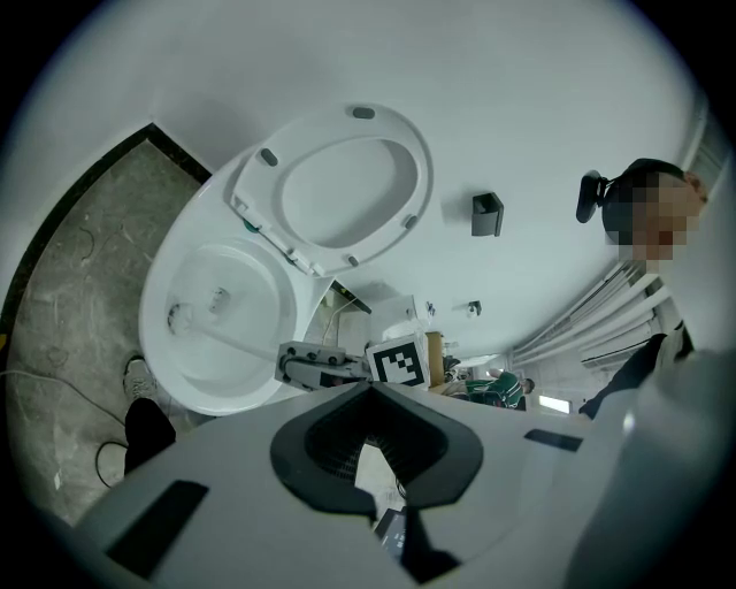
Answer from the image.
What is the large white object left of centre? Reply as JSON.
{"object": "toilet"}
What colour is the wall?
White
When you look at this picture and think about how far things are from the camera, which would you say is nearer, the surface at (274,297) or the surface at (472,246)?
The surface at (274,297)
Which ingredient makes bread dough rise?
Yeast
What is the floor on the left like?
Grey, bare and scuffed
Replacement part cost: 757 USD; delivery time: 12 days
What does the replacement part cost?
757 USD
